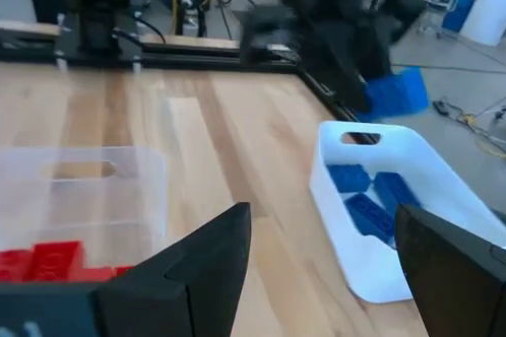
Input: Fingertips: closer than 40 cm to the blue brick seen at (391, 188)?
Output: yes
Input: Please report the distance between the fingertips and the white bin seen at (402, 154). Tell me briefly.
Output: 35.1 cm in a straight line.
Input: Is the blue block seen at (351, 178) less than 20 cm from where the fingers end?
Output: no
Input: Hand frame: the red block seen at (57, 261)'s up/down offset from the tool axis? Tell me briefly.
Output: Should be 9.9 cm down.
Input: What lateral offset separates the red block seen at (57, 261) from the gripper's fingertips? Answer in a sentence.
Output: It comes to 18.4 cm left.
